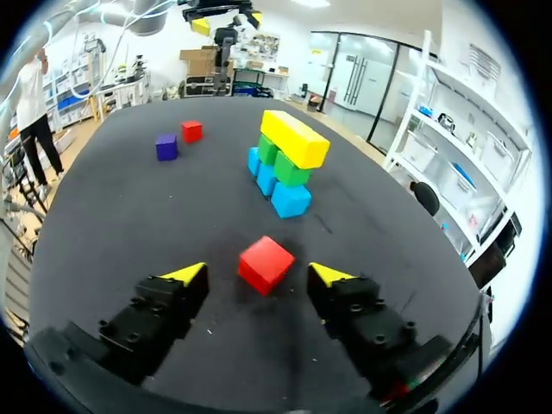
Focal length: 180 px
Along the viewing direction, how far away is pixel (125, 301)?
It's roughly 3.9 in from the lens.
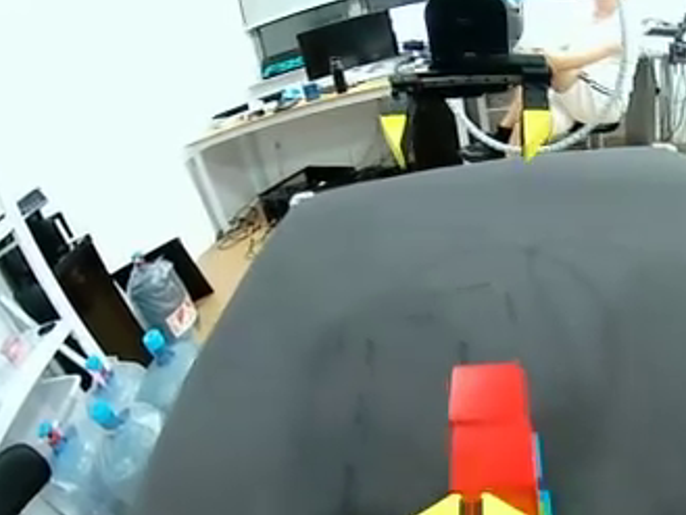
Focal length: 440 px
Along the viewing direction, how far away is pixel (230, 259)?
It's roughly 106.6 in from the lens.
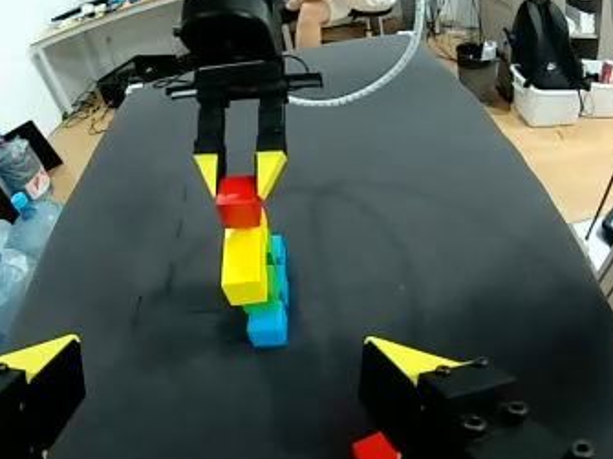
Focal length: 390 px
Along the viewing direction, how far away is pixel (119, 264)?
It's roughly 17.0 in from the lens.
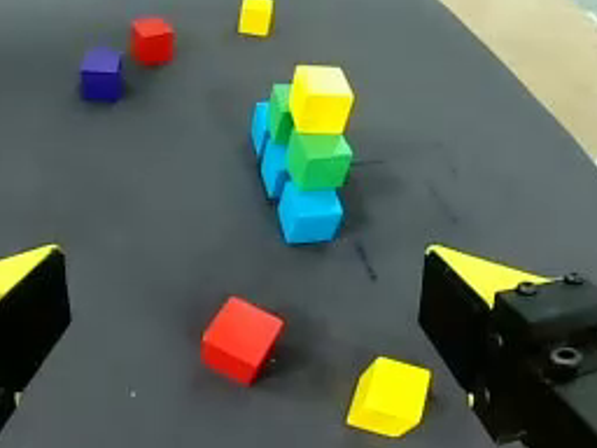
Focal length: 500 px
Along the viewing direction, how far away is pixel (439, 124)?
It's roughly 17.2 in from the lens.
